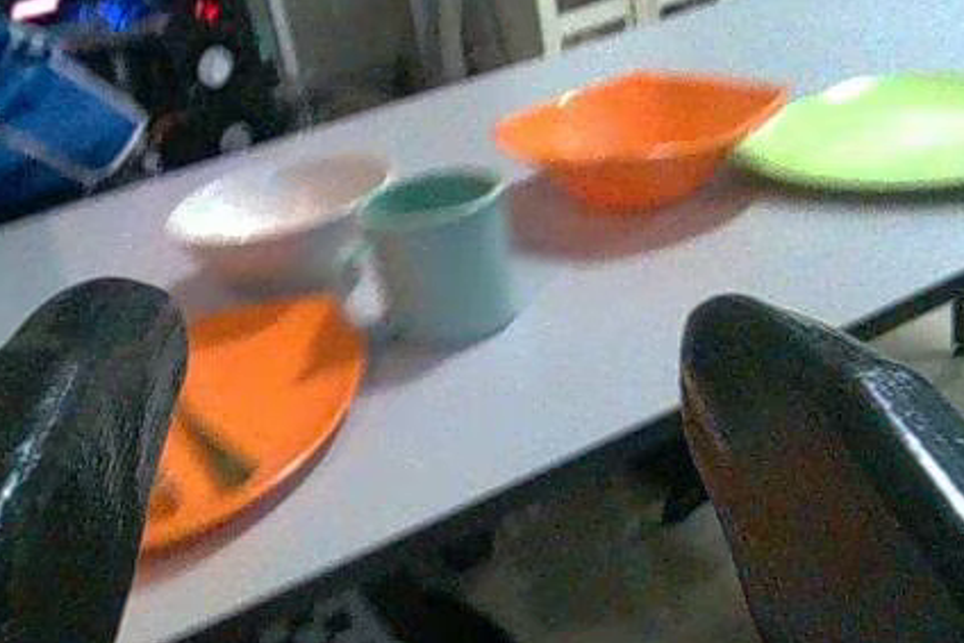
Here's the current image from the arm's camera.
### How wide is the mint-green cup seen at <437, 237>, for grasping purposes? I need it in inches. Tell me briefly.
Around 2.8 inches, I'd say.

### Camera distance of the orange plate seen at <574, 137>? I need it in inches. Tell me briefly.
Looks like 28.4 inches.

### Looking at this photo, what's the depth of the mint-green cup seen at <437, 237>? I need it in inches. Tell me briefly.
It's roughly 19.0 inches from the lens.

